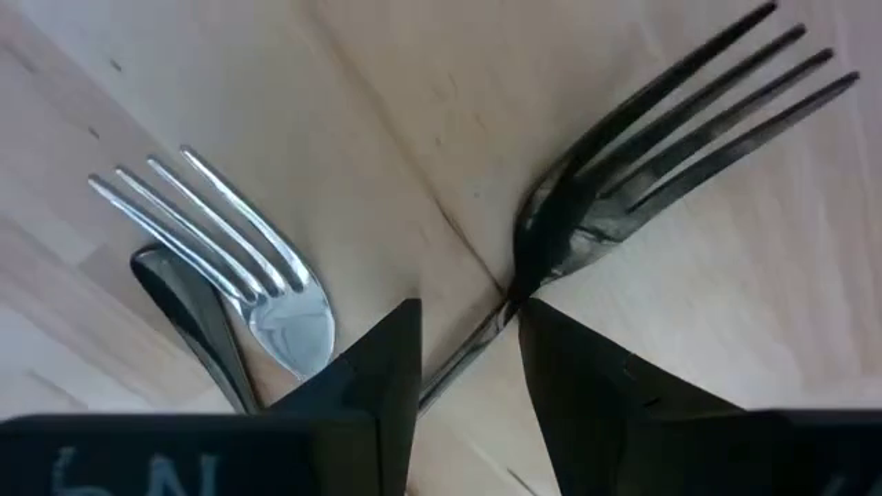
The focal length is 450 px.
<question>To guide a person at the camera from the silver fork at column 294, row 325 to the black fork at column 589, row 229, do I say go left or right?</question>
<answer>Right</answer>
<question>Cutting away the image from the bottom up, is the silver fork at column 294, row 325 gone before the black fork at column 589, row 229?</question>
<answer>Yes</answer>
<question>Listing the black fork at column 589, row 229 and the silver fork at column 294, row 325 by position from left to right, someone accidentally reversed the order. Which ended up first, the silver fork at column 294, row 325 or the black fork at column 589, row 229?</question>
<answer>The black fork</answer>
